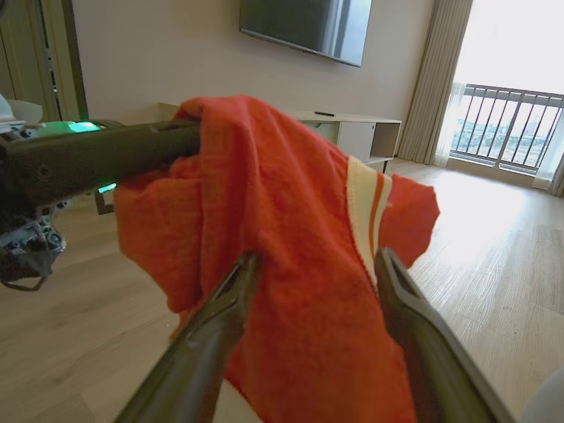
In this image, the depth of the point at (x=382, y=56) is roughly 2.566 metres.
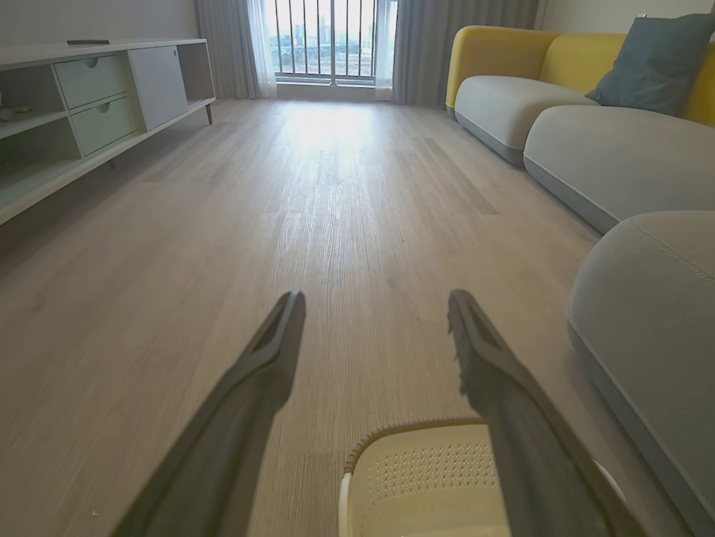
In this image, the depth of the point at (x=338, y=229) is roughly 1.228 metres.
